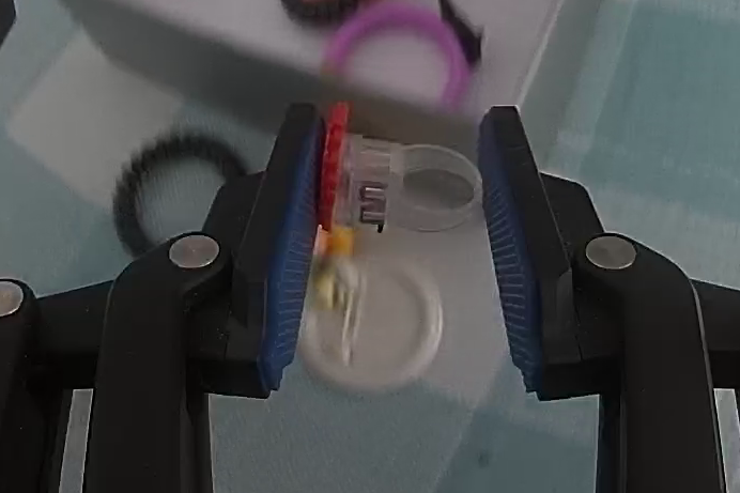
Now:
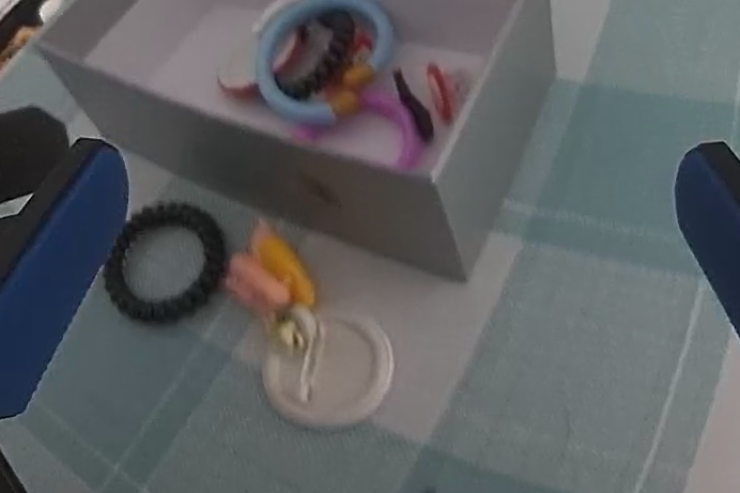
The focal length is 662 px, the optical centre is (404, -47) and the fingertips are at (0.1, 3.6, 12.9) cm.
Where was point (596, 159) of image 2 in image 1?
[655, 90]
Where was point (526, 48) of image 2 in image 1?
out of view
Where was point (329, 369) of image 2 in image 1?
[372, 326]
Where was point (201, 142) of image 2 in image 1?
[216, 64]
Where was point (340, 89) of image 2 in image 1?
[376, 5]
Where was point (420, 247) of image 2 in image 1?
[468, 187]
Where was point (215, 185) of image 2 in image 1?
[233, 112]
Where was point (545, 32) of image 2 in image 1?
out of view
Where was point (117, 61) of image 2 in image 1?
out of view
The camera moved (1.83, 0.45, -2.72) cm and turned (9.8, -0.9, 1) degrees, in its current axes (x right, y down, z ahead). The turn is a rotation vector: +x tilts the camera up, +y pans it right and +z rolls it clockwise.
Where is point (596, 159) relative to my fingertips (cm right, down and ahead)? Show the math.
Same point in image 1: (655, 90)
Lens distortion: noticeable, but triangulation still works here
Corrected for the turn = (655, 90) rotated by (-9.8, 0.9, -1) degrees = (684, 210)
Shift in x = 684 − 596 = 88 px
Pixels from centre = 684 − 404 = 280 px
Depth = (focal length × move right − pixels from centre × move ahead) ÷ shift = (662 × 1.83 − 280 × (-2.72)) ÷ 88 = (1211.46 − (-761.6)) ÷ 88 = 1973.06 ÷ 88 = 22.4 cm
Right of the camera ≈ 6.9 cm
Down from the camera ≈ 7.5 cm
Offset = (right, down, depth) − fingertips = (6.9, 7.5, 22.4) − (0.1, 3.6, 12.9) = (6.8, 3.9, 9.5) cm
Would closing now pinch that exact spot? no
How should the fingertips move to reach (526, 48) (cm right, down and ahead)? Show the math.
Same point in image 1: out of view, so can't triangulate
Depth ≈ 21.0 cm
Right of the camera = (x − centre x) × depth ÷ focal length = (526 − 404) × 21.0 ÷ 662 = 3.9 cm
Down from the camera = (y − centre y) × depth ÷ focal length = (48 − (-47)) × 21.0 ÷ 662 = 3.0 cm
Offset = (right, down, depth) − fingertips = (3.9, 3.0, 21.0) − (0.1, 3.6, 12.9) = (3.8, -0.6, 8.1) cm
Would closing now pinch that exact spot? no
